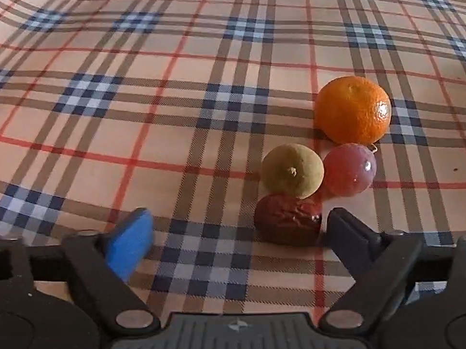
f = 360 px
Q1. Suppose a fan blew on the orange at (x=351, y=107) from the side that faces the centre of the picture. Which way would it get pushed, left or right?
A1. right

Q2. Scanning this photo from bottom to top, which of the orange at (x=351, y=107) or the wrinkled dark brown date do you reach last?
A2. the orange

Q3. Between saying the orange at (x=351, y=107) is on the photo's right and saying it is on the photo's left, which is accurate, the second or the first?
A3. the first

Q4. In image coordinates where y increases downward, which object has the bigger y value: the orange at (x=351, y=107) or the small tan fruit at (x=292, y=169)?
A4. the small tan fruit

